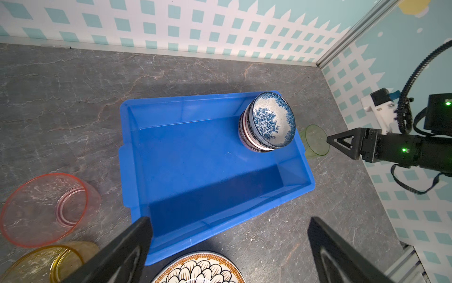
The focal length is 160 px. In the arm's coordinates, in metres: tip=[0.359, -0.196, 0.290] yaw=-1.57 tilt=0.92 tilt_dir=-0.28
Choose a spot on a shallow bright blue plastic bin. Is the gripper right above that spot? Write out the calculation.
Shallow bright blue plastic bin: at (196, 182)
Where the gripper would land: (182, 215)
Error right in the image ~ 0.026 m
Error up in the image ~ 0.065 m
Image right, in the arm's axes = (cos(yaw), sin(yaw)) = (cos(-1.57), sin(-1.57)) = (0.001, -1.000)
Image up, in the arm's axes = (-sin(yaw), cos(yaw)) = (1.000, 0.001)
Move = error right * image right + error up * image up = 0.026 * (0.001, -1.000) + 0.065 * (1.000, 0.001) = (0.065, -0.026) m
New position = tip + move = (0.359, -0.196) + (0.065, -0.026) = (0.424, -0.222) m
Distance to move = sqrt(0.065**2 + (-0.026)**2) = 0.070 m
Lined up (within 0.02 m)? 0.070 >= 0.02, so no
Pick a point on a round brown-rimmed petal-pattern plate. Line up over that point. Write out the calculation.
Round brown-rimmed petal-pattern plate: at (201, 266)
Where the gripper would land: (182, 215)
Error right in the image ~ 0.042 m
Error up in the image ~ -0.082 m
Image right, in the arm's axes = (cos(yaw), sin(yaw)) = (cos(-1.57), sin(-1.57)) = (0.001, -1.000)
Image up, in the arm's axes = (-sin(yaw), cos(yaw)) = (1.000, 0.001)
Move = error right * image right + error up * image up = 0.042 * (0.001, -1.000) + (-0.082) * (1.000, 0.001) = (-0.082, -0.042) m
New position = tip + move = (0.359, -0.196) + (-0.082, -0.042) = (0.277, -0.238) m
Distance to move = sqrt((-0.082)**2 + (-0.042)**2) = 0.092 m
Lined up before the move (within 0.02 m)? 0.092 >= 0.02, so no
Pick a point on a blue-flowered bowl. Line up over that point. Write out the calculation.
Blue-flowered bowl: at (272, 119)
Where the gripper would land: (182, 215)
Error right in the image ~ 0.187 m
Error up in the image ~ 0.202 m
Image right, in the arm's axes = (cos(yaw), sin(yaw)) = (cos(-1.57), sin(-1.57)) = (0.001, -1.000)
Image up, in the arm's axes = (-sin(yaw), cos(yaw)) = (1.000, 0.001)
Move = error right * image right + error up * image up = 0.187 * (0.001, -1.000) + 0.202 * (1.000, 0.001) = (0.202, -0.187) m
New position = tip + move = (0.359, -0.196) + (0.202, -0.187) = (0.561, -0.383) m
Distance to move = sqrt(0.202**2 + (-0.187)**2) = 0.275 m
Lined up before the move (within 0.02 m)? 0.275 >= 0.02, so no
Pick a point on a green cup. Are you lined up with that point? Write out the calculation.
Green cup: at (313, 136)
Where the gripper would land: (182, 215)
Error right in the image ~ 0.312 m
Error up in the image ~ 0.176 m
Image right, in the arm's axes = (cos(yaw), sin(yaw)) = (cos(-1.57), sin(-1.57)) = (0.001, -1.000)
Image up, in the arm's axes = (-sin(yaw), cos(yaw)) = (1.000, 0.001)
Move = error right * image right + error up * image up = 0.312 * (0.001, -1.000) + 0.176 * (1.000, 0.001) = (0.176, -0.312) m
New position = tip + move = (0.359, -0.196) + (0.176, -0.312) = (0.535, -0.508) m
Distance to move = sqrt(0.176**2 + (-0.312)**2) = 0.358 m
Lined up (within 0.02 m)? 0.358 >= 0.02, so no
